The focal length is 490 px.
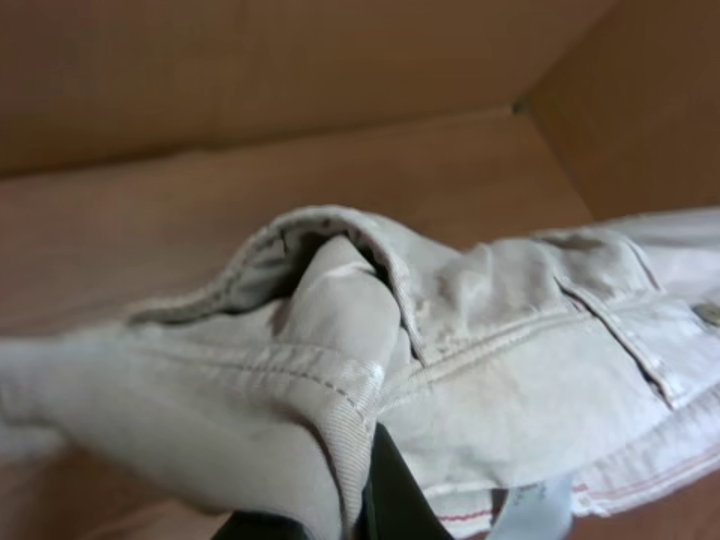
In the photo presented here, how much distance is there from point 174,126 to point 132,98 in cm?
7.2

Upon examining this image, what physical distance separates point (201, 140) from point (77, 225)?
0.194 metres

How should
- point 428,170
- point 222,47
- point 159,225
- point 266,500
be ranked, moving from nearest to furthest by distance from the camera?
point 266,500
point 222,47
point 159,225
point 428,170

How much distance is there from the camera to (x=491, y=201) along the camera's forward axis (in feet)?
2.699

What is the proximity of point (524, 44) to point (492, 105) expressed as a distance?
0.151 meters

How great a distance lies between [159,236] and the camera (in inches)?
21.42

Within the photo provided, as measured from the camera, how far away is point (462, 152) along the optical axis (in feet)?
2.750

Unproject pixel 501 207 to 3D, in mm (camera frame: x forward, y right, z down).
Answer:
(828, 237, -105)

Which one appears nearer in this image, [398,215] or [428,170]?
[398,215]

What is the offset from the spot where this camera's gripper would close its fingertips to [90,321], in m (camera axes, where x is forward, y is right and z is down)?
(0.382, -0.266, 0.018)

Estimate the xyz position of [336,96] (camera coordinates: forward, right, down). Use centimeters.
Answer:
(68.4, -3.3, -24.4)

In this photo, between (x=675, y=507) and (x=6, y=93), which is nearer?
(x=6, y=93)

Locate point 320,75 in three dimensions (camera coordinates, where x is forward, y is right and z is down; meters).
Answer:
(0.623, -0.052, -0.249)

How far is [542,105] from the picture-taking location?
97.1 centimetres

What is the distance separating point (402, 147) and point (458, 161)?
0.108 meters

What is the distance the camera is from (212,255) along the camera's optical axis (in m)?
0.564

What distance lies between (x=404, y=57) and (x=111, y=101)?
38.4 centimetres

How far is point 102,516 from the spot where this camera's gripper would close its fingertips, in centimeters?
43.7

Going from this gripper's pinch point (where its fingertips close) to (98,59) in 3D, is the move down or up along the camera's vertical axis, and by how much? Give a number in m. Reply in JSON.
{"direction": "up", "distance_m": 0.233}

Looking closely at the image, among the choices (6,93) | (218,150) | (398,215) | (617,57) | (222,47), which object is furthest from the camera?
(617,57)

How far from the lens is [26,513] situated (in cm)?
39.7

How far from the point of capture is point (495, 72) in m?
0.835

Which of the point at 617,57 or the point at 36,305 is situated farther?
the point at 617,57

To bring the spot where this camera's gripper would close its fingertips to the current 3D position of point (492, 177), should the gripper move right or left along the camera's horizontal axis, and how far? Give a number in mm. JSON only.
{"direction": "right", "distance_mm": 233}

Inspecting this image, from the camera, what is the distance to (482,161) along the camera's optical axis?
852 millimetres

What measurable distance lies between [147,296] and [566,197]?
0.754 meters

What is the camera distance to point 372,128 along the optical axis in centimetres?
76.8
